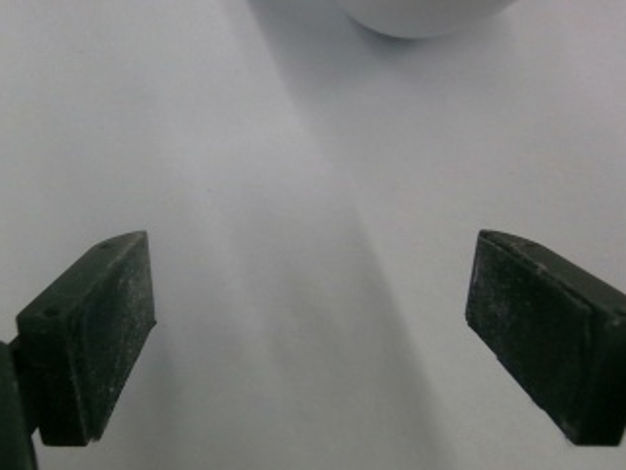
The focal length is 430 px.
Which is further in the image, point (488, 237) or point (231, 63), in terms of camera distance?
point (231, 63)

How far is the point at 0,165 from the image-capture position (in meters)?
0.138

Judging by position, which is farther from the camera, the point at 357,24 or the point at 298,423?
the point at 357,24

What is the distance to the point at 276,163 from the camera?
0.148m

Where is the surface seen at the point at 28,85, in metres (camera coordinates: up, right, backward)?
(0.054, -0.102, -0.143)

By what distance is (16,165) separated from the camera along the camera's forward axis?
13.9cm

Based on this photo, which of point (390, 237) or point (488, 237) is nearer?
point (488, 237)

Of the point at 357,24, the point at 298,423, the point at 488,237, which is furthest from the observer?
the point at 357,24

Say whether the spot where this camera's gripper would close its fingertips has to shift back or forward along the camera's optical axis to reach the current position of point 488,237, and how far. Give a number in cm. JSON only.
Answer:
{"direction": "back", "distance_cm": 2.0}

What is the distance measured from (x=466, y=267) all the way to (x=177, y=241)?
9.9cm

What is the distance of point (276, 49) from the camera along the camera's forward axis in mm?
154

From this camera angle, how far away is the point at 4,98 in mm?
141

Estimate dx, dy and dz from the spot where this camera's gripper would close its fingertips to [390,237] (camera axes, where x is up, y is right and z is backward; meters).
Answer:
(0.005, 0.027, -0.036)

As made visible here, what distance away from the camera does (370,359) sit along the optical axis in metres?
0.143

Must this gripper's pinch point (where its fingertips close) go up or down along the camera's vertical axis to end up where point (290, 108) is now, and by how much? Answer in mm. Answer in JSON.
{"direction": "up", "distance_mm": 51}

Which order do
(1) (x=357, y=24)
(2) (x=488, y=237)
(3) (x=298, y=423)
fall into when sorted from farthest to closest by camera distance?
(1) (x=357, y=24) → (3) (x=298, y=423) → (2) (x=488, y=237)

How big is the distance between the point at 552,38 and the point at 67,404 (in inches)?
7.51

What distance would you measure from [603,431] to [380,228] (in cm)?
8.8

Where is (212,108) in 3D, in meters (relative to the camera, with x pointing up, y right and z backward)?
(0.045, -0.036, -0.148)

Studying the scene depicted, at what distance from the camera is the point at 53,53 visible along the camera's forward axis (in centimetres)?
14.5

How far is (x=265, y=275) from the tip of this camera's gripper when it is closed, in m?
0.034

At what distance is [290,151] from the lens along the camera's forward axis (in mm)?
149

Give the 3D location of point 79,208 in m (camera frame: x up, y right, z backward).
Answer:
(0.009, -0.080, -0.139)

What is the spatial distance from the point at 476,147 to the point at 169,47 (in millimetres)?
116

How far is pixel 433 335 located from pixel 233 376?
6.8 cm

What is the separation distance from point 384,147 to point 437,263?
0.044 m

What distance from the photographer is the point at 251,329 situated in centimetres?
14.0
